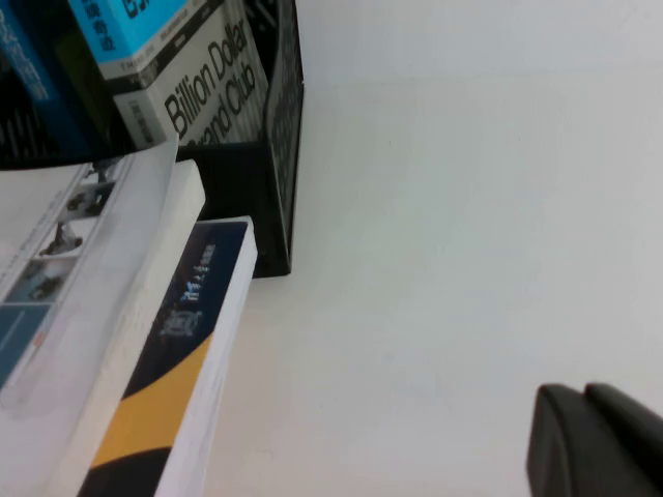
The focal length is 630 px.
Input: Which is closest to the camera between point x=108, y=193 and the dark navy-and-orange book located at x=170, y=383?
Output: The dark navy-and-orange book located at x=170, y=383
Input: Along the viewing direction, how far away is point x=315, y=150?
Output: ~19.4 inches
Input: Quick sanity check: point x=386, y=308 more than 30 inches out from the camera? Return a boolean.
Output: False
Input: Could you check which is nearer to the camera, point x=70, y=225 or point x=390, y=83?
Output: Point x=70, y=225
